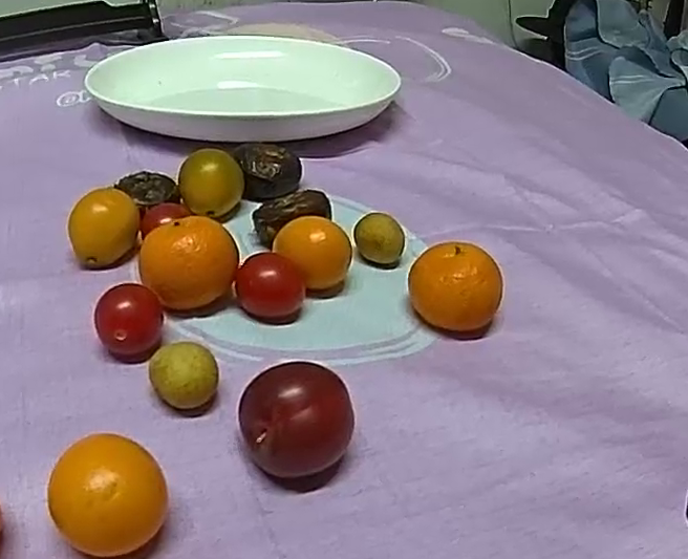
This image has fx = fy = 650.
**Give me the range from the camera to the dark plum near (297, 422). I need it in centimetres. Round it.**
roughly 20 centimeters

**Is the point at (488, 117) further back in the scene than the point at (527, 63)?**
no

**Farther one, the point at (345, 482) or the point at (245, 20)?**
the point at (245, 20)

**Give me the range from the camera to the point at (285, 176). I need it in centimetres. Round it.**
roughly 37 centimeters

